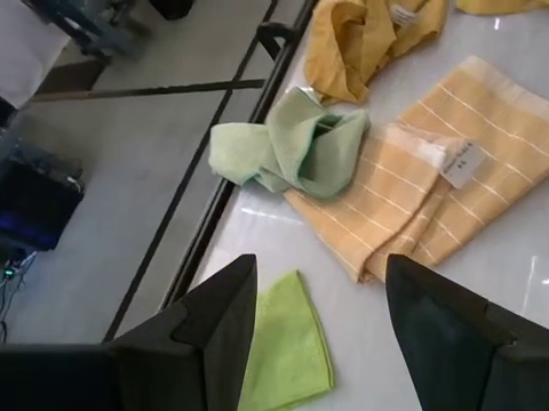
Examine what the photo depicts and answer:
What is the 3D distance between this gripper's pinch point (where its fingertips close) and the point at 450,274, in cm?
32.8

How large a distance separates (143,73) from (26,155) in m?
1.141

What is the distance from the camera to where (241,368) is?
0.088m

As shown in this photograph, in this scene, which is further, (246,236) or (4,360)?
(246,236)

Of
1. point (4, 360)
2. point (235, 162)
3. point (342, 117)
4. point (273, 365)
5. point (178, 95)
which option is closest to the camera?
point (4, 360)

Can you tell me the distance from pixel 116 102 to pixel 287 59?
304.4 centimetres

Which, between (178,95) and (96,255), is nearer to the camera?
(96,255)

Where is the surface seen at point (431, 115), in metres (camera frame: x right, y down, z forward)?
(0.201, -0.115, 0.464)

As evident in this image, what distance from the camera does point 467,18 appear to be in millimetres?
517

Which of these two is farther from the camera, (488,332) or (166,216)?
(166,216)

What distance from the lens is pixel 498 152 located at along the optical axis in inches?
15.74

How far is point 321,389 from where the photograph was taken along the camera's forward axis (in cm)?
39.6

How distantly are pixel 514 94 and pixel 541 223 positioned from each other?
16.5 centimetres

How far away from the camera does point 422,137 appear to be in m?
0.435

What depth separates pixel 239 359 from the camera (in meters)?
0.084

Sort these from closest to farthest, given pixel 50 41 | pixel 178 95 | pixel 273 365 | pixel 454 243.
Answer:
pixel 454 243 < pixel 273 365 < pixel 178 95 < pixel 50 41

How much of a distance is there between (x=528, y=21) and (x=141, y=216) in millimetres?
2227

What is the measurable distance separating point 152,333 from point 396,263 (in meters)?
0.064

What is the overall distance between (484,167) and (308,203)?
213 mm

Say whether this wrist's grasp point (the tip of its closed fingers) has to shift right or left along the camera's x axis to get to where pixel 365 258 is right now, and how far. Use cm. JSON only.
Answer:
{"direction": "right", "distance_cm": 8.6}

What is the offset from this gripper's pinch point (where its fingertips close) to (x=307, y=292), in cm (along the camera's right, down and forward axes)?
(2.6, 9.1, 35.8)

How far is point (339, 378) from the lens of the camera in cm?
40.1

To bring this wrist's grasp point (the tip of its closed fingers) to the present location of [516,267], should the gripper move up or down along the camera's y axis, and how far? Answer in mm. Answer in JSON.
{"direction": "down", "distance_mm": 41}

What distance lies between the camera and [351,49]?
54.3 cm

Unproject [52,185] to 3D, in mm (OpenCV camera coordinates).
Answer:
(-1615, -145, 2755)

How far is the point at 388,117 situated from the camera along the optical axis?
0.517 metres

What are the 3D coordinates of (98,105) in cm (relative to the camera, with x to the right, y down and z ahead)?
(-161.8, -92.4, 348.8)
